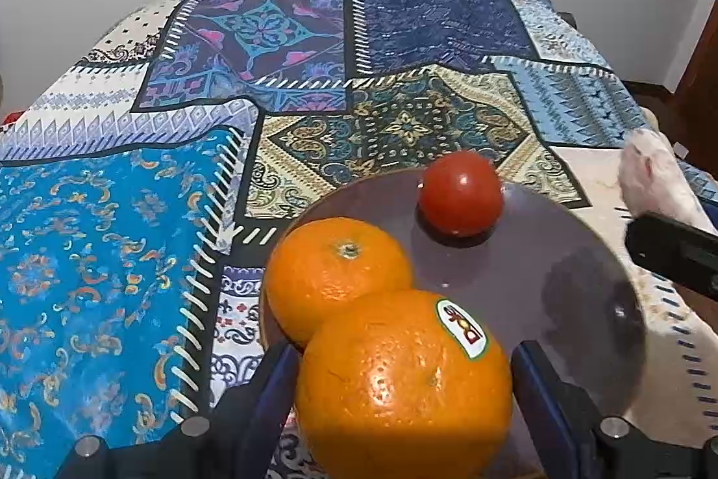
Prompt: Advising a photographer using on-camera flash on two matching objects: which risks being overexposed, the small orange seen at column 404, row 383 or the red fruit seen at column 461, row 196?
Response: the small orange

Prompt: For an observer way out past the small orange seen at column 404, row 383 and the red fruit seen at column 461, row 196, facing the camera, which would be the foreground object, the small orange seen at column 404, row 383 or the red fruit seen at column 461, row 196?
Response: the red fruit

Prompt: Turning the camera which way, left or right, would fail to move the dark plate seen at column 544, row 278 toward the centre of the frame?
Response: left

